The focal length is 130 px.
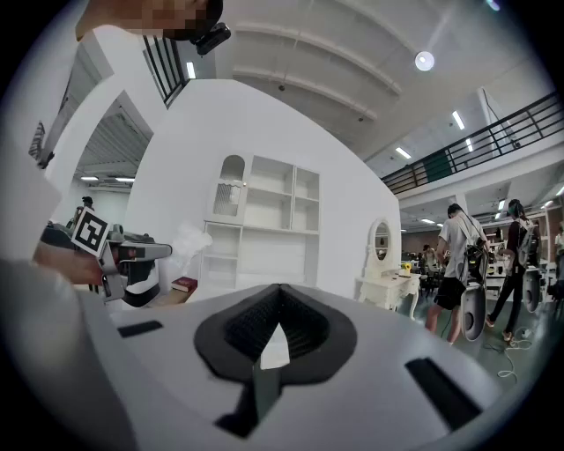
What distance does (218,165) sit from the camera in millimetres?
1000

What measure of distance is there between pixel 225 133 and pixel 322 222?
154.5 cm

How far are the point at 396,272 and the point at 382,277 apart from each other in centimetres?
40.6

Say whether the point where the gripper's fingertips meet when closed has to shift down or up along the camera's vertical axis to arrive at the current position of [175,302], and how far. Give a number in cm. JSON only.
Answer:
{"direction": "down", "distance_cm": 51.7}

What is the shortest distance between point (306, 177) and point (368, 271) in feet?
4.708

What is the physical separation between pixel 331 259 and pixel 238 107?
7.489ft

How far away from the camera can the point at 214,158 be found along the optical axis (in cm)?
124.4

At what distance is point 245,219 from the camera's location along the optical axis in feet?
4.155

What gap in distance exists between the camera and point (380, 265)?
1.606m

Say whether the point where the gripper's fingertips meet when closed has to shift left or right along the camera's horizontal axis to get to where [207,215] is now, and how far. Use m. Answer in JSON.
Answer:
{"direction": "left", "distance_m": 0.547}

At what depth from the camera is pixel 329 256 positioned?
57.58 inches

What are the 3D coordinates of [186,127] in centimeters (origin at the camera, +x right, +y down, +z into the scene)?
(-111.9, -112.1, 117.6)

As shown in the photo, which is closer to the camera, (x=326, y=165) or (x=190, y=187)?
(x=190, y=187)

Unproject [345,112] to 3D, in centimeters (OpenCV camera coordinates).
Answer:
(242.6, -408.0, 381.4)

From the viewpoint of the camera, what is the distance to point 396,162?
13.377 ft

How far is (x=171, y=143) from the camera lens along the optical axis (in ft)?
3.651

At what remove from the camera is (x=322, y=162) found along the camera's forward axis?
5.358 ft

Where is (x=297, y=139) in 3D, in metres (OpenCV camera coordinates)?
(0.220, -1.083, 1.580)

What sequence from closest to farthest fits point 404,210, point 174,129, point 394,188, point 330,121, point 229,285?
point 229,285, point 174,129, point 404,210, point 394,188, point 330,121

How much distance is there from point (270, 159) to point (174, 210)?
1.058 meters

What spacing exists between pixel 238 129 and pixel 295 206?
3.810 feet

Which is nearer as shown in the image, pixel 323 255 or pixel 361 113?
pixel 323 255

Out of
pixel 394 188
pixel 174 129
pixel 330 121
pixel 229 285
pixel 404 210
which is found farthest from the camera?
pixel 330 121

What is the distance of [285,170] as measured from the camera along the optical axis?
1.335m

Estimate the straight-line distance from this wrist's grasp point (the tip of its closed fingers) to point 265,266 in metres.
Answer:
1.253

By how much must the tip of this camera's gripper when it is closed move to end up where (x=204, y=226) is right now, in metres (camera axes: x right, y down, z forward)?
(-0.564, -0.014, 0.813)

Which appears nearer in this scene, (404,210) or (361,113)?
(404,210)
